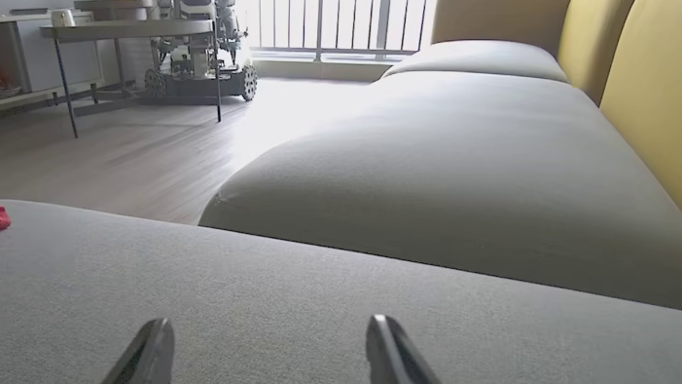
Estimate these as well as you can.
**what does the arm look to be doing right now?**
It seems to be reaching over the grey sofa, possibly going for something on the seat.

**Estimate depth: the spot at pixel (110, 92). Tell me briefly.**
Somewhere near 2.76 metres.

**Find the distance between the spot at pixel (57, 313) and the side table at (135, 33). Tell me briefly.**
Around 2.20 metres, point to point.

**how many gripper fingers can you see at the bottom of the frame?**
Two gripper fingers are visible.

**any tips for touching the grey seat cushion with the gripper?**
press lightly, don't snag the fabric

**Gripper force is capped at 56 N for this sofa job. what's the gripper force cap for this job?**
56 N

